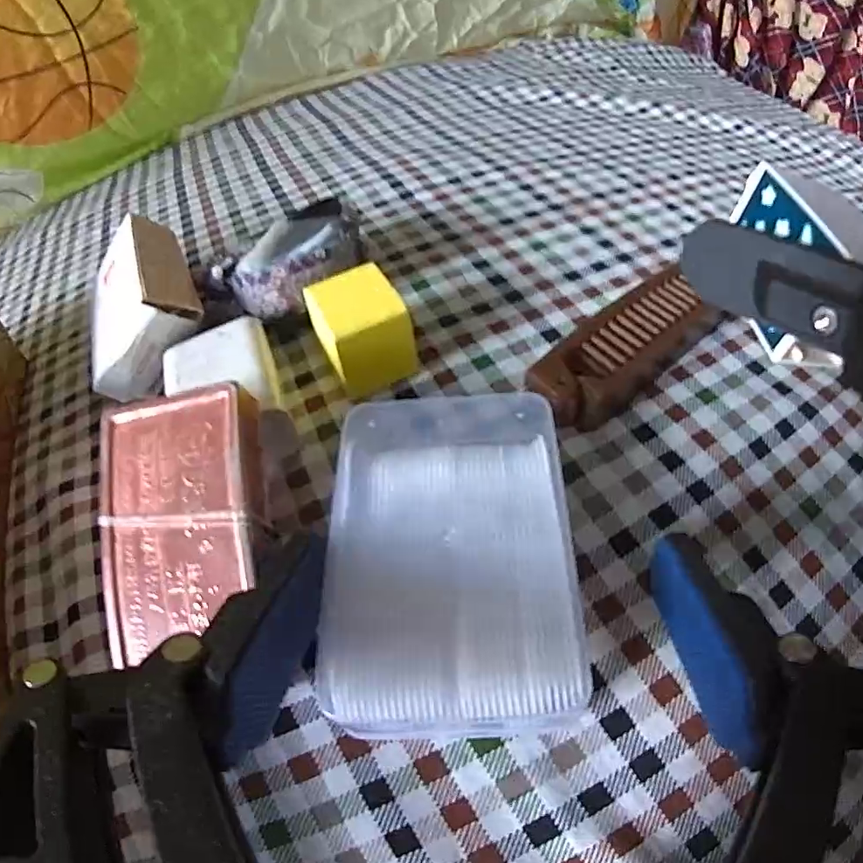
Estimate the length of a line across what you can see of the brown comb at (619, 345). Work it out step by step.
Physical span ≈ 2.7 cm
Edge pixels: (592, 316), (651, 381)
Span in pixels = √((651 - 592)² + (381 - 316)²) = 88 px
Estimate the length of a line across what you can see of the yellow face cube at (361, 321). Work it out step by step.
Physical span ≈ 3.8 cm
Edge pixels: (338, 274), (391, 383)
Span in pixels = √((391 - 338)² + (383 - 274)²) = 121 px
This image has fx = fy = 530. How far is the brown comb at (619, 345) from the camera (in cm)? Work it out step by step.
Depth = focal length × physical span / span in pixels = 530 × 2.7 / 88 = 16.3 cm
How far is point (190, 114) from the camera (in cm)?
32.2
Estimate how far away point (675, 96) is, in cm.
36.9
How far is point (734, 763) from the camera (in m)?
0.091
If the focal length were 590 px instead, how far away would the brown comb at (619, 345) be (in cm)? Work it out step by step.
Depth = focal length × physical span / span in pixels = 590 × 2.7 / 88 = 18.1 cm
